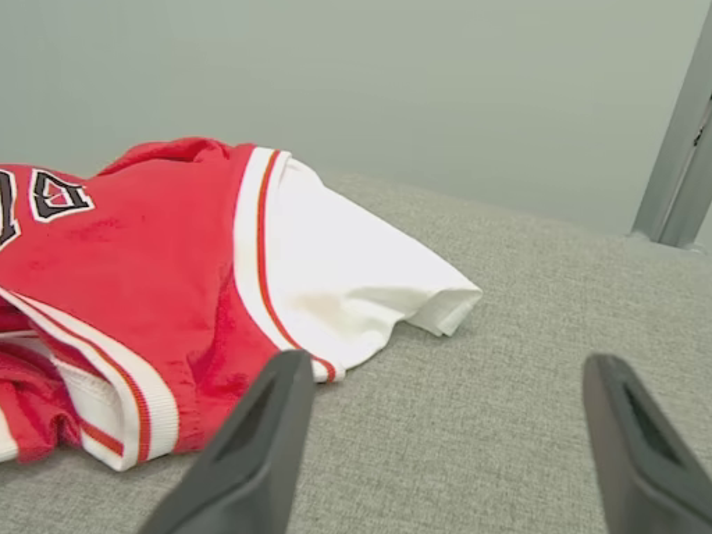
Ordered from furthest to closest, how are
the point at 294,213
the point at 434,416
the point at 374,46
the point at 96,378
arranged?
the point at 374,46, the point at 294,213, the point at 434,416, the point at 96,378

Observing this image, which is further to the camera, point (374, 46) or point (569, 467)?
point (374, 46)

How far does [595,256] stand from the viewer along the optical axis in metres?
0.398

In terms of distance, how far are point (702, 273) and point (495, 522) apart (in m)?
0.259

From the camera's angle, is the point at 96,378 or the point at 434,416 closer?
the point at 96,378

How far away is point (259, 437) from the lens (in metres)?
0.086

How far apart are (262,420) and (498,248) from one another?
316mm

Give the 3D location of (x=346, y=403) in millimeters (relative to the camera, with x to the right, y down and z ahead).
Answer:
(-3, 53, 260)

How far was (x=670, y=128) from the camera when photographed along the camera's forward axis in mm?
697

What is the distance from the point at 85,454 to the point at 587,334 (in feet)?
0.719

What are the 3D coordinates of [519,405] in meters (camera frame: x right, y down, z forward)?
(0.066, 0.056, 0.266)

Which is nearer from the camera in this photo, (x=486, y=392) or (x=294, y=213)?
(x=486, y=392)

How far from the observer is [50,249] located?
296 millimetres

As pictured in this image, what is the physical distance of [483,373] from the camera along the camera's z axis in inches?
11.10

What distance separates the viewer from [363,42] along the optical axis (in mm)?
736

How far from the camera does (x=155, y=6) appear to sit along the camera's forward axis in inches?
30.40

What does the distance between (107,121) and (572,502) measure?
2.502ft

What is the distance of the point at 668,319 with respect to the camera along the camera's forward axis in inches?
13.24

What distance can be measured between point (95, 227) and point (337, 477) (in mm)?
159

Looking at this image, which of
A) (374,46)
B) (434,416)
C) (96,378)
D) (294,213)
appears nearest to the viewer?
(96,378)

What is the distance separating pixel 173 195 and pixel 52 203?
5.2cm

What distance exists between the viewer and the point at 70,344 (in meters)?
0.226

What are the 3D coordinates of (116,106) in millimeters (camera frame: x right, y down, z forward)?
(-273, -184, 836)
